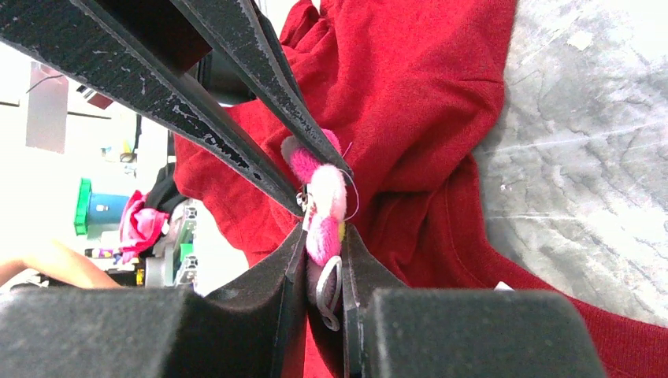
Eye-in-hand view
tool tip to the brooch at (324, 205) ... 5 cm
